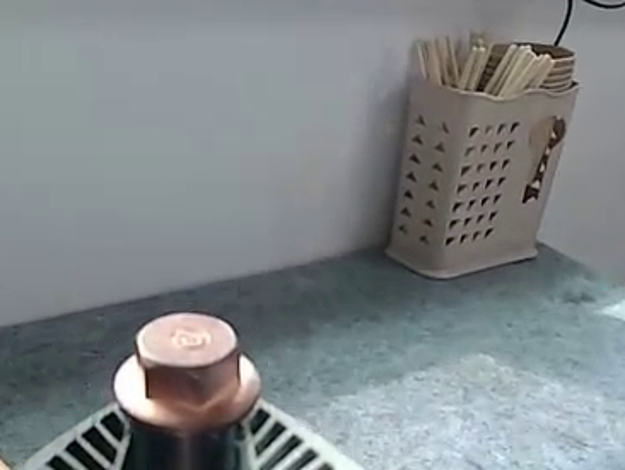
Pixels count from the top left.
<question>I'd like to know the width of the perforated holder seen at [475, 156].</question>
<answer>~13.8 centimetres</answer>
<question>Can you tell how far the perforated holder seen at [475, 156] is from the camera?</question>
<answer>~62.4 centimetres</answer>
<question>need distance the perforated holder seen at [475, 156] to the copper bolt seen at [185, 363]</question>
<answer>~56.5 centimetres</answer>
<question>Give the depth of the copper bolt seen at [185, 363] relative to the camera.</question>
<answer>~11.5 centimetres</answer>
